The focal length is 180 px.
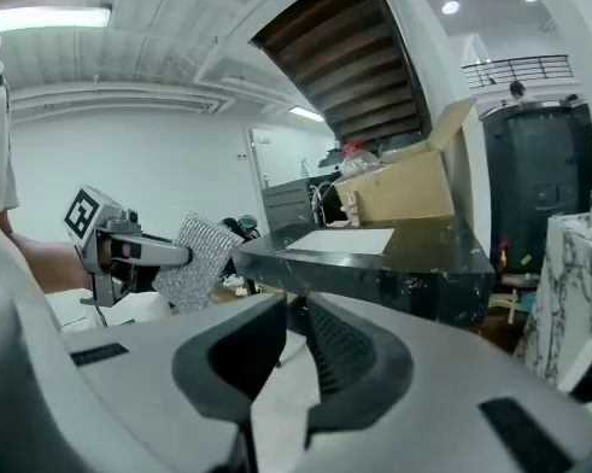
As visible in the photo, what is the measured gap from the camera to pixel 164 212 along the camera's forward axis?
2000 millimetres

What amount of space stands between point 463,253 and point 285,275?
58.3 cm

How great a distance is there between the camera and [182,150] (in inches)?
81.73

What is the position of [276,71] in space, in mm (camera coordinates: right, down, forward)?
(-257, -2090, 1756)

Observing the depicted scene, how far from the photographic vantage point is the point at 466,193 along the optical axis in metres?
0.708

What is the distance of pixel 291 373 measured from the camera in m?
1.105

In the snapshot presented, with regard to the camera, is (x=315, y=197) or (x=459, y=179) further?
(x=315, y=197)

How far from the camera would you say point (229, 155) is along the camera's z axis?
2.599 meters

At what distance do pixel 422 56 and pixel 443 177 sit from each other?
125.5 centimetres

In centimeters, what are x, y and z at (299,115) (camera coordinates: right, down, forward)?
(8.3, -281.1, 365.9)

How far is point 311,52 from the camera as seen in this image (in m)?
1.369

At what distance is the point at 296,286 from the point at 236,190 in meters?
2.426

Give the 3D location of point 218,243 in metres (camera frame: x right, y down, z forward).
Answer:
(-0.099, 0.010, 0.226)

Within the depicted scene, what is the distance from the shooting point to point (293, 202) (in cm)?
135.9

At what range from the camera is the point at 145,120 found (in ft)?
5.419

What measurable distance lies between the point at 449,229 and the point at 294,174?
3381 millimetres

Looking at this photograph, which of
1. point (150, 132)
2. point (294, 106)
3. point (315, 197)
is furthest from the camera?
point (294, 106)

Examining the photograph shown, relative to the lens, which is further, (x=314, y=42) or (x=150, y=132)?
(x=150, y=132)

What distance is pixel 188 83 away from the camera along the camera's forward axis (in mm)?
1655

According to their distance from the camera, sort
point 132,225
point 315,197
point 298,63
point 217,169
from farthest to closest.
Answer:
1. point 217,169
2. point 298,63
3. point 315,197
4. point 132,225

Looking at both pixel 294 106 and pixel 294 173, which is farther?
pixel 294 173

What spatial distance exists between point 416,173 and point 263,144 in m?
2.986

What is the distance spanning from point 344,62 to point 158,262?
2404mm
